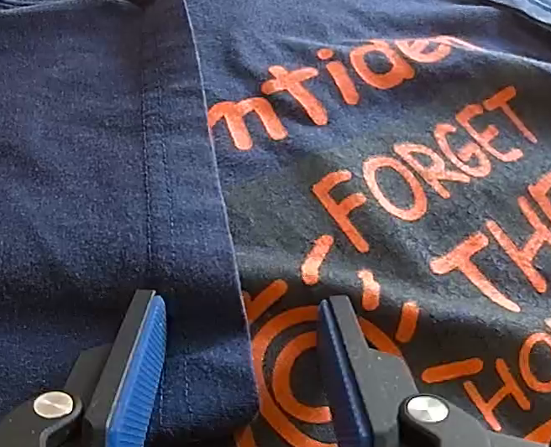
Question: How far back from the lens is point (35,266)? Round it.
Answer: 13 cm

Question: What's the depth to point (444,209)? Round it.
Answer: 15 cm

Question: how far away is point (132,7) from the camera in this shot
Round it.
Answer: 20 cm

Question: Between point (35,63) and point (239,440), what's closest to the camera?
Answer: Point (239,440)

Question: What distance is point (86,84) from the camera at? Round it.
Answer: 17 cm

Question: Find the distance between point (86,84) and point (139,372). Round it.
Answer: 12 cm

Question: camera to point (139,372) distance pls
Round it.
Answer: 9 cm

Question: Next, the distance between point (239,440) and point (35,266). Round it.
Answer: 7 cm

